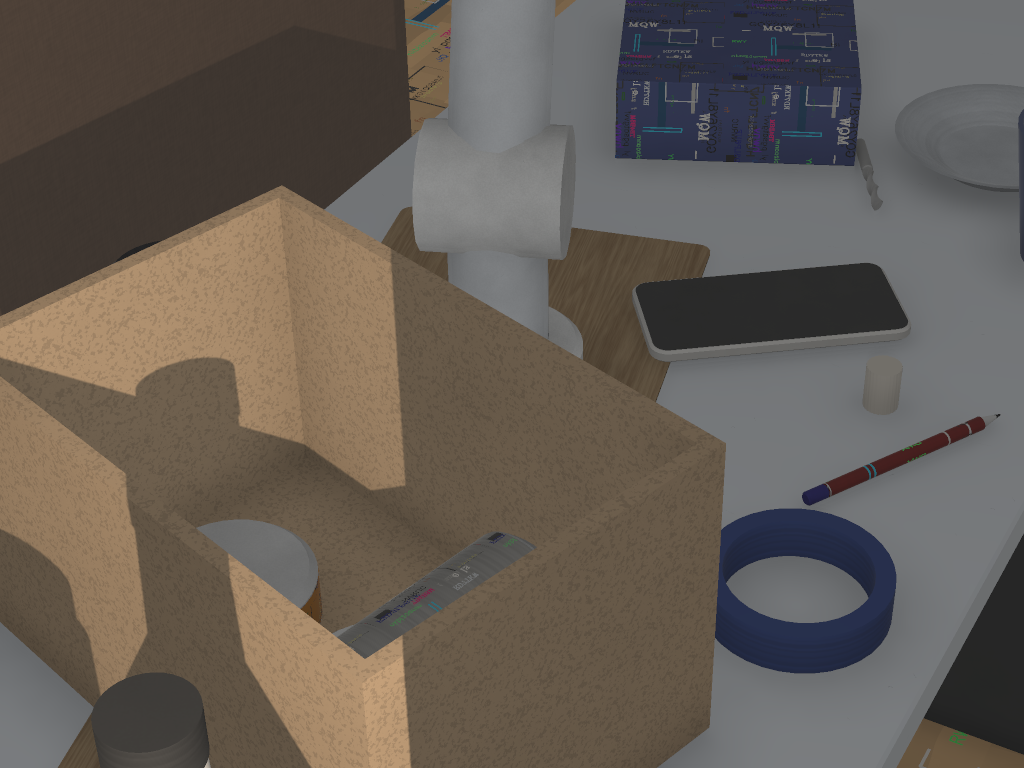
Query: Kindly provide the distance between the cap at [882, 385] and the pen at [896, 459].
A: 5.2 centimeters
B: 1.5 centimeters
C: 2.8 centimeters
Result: A
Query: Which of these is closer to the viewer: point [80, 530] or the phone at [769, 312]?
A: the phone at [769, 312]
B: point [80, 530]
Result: B
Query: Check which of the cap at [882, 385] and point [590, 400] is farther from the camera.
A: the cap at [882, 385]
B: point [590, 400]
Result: A
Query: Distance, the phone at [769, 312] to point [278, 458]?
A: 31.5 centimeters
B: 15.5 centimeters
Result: A
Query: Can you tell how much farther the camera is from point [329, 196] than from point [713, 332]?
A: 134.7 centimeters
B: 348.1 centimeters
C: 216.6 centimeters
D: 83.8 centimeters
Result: D
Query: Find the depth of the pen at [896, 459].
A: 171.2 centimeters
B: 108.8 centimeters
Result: B
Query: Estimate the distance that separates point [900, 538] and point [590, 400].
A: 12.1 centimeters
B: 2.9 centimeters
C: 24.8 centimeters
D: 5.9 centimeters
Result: C
